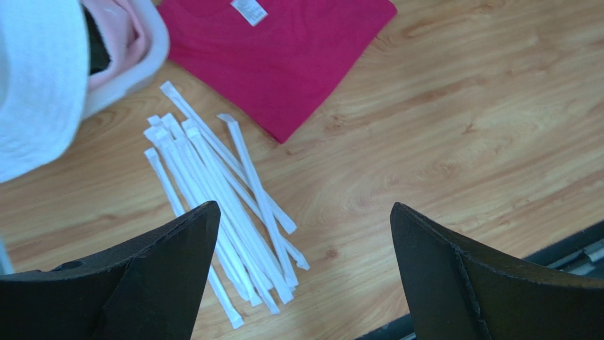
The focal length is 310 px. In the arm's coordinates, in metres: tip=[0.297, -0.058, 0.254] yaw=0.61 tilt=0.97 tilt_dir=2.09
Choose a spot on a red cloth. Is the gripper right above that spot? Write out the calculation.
Red cloth: pixel (275, 64)
Where the gripper would land: (281, 205)
Offset right in the picture ≈ -0.012 m
Offset up in the picture ≈ 0.173 m
Picture right, in the arm's axes = (cos(yaw), sin(yaw)) = (cos(0.61), sin(0.61)) = (0.820, 0.573)
Picture up, in the arm's axes = (-sin(yaw), cos(yaw)) = (-0.573, 0.820)
Move = offset right · picture right + offset up · picture up = -0.012 · (0.820, 0.573) + 0.173 · (-0.573, 0.820) = (-0.109, 0.135) m
New position = tip + move = (0.297, -0.058) + (-0.109, 0.135) = (0.188, 0.077) m
Length of the move = √((-0.109)² + 0.135²) = 0.174 m
Lined up (within 0.02 m)? 0.174 ≥ 0.02, so no
